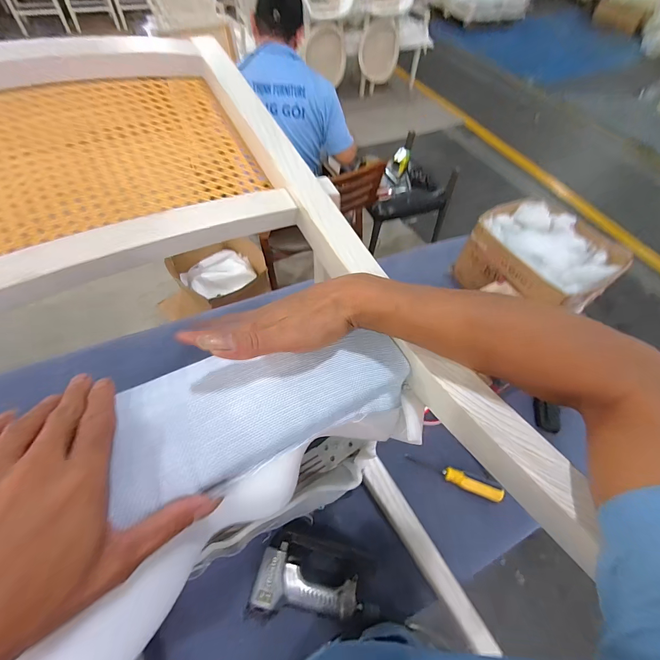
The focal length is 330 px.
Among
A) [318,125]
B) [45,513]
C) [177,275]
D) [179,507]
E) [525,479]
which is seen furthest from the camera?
[177,275]

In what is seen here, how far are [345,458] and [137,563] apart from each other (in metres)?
0.490

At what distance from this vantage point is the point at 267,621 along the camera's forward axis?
0.546m

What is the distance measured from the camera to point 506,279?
82.1cm

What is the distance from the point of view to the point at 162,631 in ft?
1.804

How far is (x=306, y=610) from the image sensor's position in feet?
1.817

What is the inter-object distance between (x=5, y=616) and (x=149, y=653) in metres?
0.561

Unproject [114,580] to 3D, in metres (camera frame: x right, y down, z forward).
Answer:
(-0.122, 0.142, 0.187)

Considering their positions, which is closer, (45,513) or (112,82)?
(45,513)

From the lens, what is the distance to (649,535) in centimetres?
17.7

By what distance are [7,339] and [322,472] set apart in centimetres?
196.1

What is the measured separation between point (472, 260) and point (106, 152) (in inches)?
32.69

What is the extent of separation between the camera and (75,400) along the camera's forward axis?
22.8 centimetres

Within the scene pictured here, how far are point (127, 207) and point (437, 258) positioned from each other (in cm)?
87.0

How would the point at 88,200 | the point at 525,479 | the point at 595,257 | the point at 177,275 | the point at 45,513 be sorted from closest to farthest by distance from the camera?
the point at 45,513 → the point at 525,479 → the point at 88,200 → the point at 595,257 → the point at 177,275

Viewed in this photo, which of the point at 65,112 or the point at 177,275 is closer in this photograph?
the point at 65,112

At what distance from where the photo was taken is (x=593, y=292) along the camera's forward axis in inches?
30.37

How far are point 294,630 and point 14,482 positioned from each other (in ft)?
1.868

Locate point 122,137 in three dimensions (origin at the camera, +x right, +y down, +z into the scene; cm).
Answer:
(-24.7, -23.0, 39.4)

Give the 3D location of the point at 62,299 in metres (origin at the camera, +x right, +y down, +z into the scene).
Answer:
(-1.363, -0.156, 1.680)

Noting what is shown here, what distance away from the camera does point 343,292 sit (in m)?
0.263

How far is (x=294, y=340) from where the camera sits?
24.6cm

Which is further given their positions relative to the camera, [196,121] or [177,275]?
[177,275]
